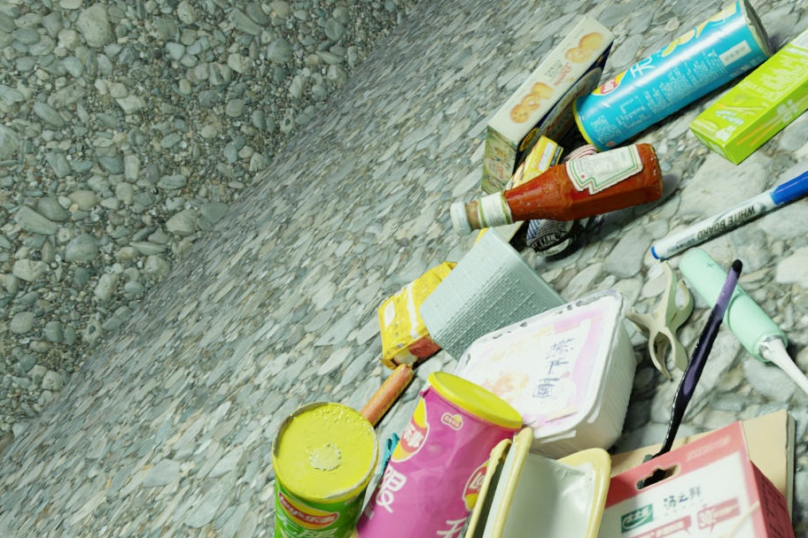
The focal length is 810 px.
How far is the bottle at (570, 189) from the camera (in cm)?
79.5
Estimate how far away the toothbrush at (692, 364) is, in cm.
54.6
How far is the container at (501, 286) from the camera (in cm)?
77.1
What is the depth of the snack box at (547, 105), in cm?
97.3
